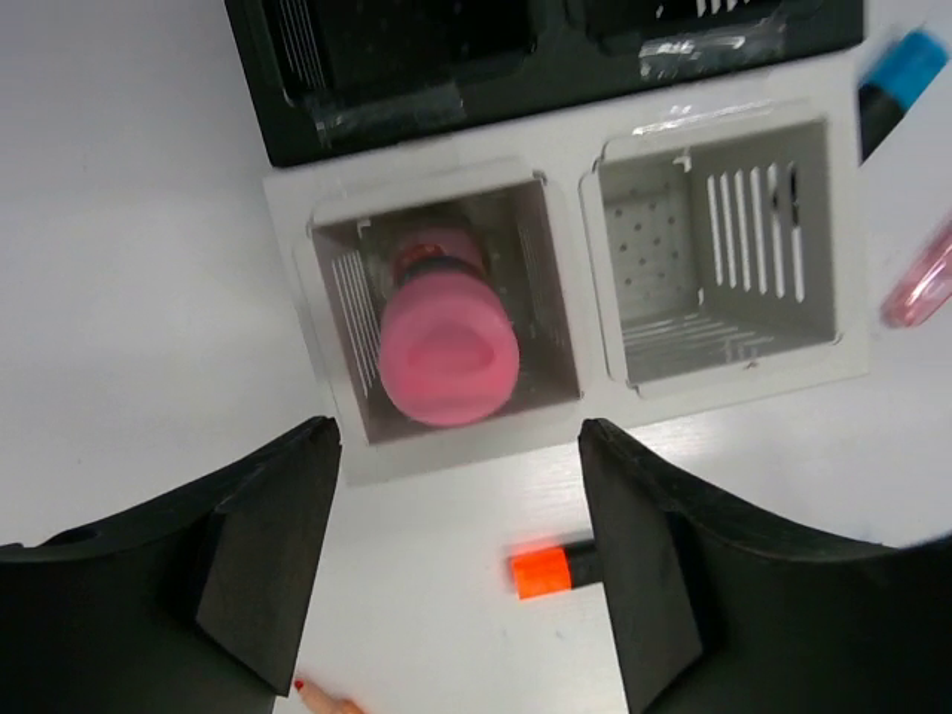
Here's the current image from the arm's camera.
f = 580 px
the pink pen seen at x=924, y=290 lateral side: right
the pink cap seen at x=448, y=338 distance from fingertips: 0.03 metres
